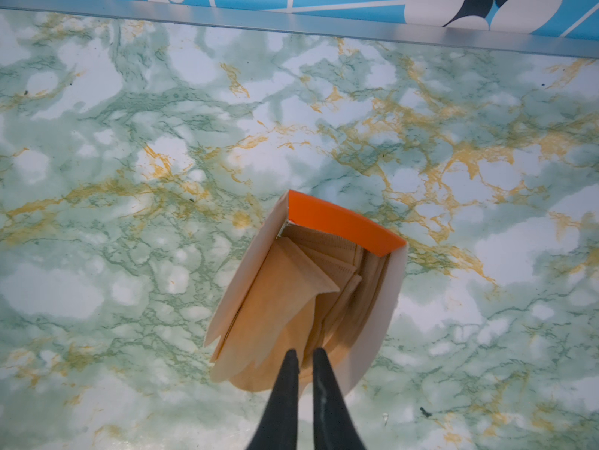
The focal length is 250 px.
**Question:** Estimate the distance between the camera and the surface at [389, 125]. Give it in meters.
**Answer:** 0.227 m.

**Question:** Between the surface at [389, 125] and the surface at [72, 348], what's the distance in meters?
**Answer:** 0.318 m.

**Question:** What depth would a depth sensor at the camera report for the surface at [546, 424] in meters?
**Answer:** 0.192 m.

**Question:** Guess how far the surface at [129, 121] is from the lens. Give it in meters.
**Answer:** 0.230 m.

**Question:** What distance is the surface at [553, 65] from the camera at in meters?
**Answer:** 0.233 m.

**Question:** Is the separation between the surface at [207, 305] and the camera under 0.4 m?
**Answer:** Yes.

